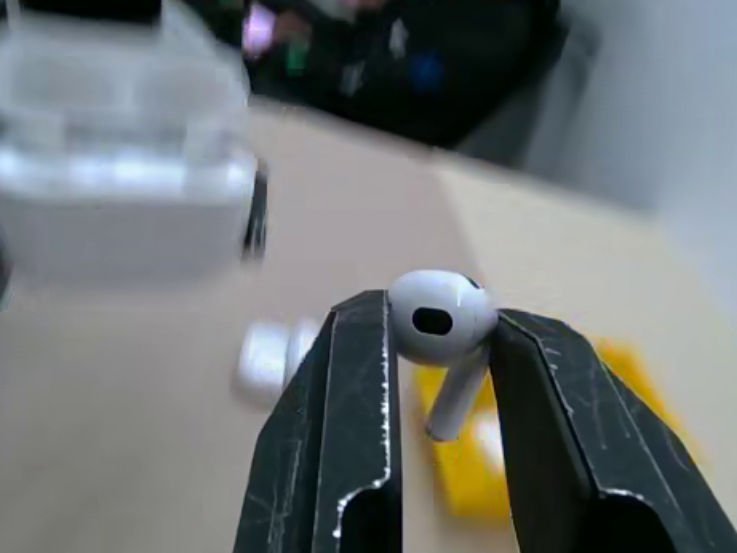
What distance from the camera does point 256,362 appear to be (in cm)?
40.5

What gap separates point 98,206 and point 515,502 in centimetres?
9.5

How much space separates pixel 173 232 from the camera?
13.4cm

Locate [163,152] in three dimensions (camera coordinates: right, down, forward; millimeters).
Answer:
(-41, -25, 130)

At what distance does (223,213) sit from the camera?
0.135m

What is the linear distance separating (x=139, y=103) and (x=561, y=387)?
103 mm

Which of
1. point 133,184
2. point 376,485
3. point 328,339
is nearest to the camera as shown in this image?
point 376,485

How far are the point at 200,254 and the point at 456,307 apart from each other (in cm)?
6.9

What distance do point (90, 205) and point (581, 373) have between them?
3.85 inches

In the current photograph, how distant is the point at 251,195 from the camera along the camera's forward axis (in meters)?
0.141

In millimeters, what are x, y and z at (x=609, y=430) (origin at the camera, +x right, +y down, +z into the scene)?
(24, 16, 63)

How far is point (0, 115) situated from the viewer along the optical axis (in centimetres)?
12.0

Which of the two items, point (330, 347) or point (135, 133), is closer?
point (330, 347)

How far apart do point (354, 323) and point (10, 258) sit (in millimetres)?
84

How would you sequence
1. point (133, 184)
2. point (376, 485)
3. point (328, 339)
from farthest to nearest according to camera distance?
point (133, 184), point (328, 339), point (376, 485)

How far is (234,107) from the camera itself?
0.137 meters

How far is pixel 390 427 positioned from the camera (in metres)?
0.062

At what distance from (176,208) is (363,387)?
7.9cm

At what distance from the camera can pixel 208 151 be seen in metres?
0.133

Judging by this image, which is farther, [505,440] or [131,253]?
[131,253]

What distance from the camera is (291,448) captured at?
0.062 metres

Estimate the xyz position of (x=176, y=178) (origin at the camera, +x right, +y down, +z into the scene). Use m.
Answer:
(-0.038, -0.020, 0.129)

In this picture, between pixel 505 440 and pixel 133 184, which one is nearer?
pixel 505 440
